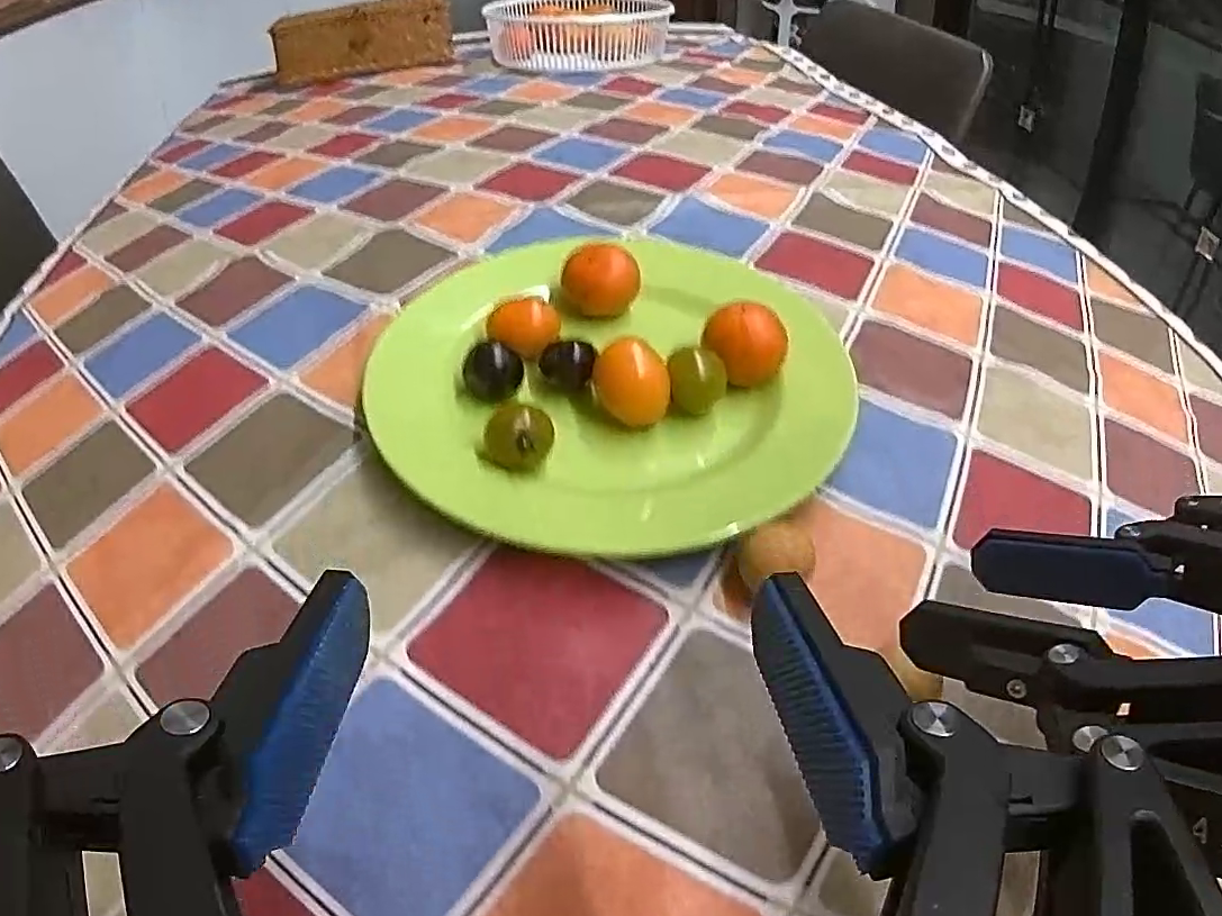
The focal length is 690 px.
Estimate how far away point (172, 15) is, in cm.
152.4
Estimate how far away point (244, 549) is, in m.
0.254
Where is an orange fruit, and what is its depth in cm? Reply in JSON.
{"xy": [745, 333], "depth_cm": 29.4}
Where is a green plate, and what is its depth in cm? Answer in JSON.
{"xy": [682, 484], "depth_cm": 26.3}
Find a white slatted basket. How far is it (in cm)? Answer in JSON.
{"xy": [582, 28], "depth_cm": 79.2}
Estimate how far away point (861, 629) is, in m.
0.217
